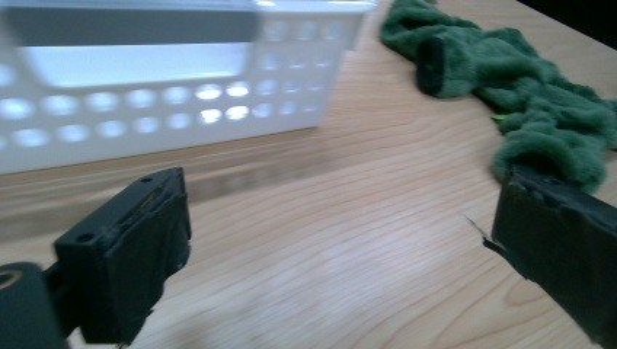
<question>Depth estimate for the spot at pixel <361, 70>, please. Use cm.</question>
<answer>~28.0 centimeters.</answer>
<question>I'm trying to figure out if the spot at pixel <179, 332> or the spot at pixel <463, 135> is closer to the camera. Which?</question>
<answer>The spot at pixel <179, 332>.</answer>
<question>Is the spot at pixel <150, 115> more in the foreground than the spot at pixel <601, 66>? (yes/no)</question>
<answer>Yes.</answer>
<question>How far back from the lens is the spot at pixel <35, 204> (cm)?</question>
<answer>~13.5 centimeters.</answer>
